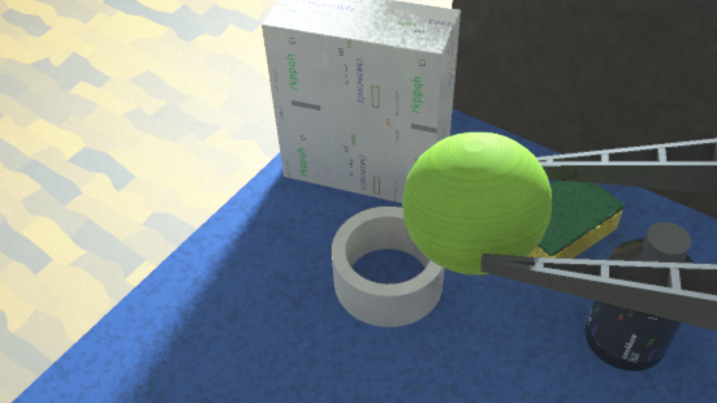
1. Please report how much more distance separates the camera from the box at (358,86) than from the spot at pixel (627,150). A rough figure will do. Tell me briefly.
It's 0.25 m deeper.
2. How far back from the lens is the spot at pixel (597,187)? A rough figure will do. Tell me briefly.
About 0.74 m from the camera.
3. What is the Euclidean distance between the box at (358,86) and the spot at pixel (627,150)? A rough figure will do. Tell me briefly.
Estimated: 0.30 m.
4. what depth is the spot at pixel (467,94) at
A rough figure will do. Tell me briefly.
Looks like 1.16 m.
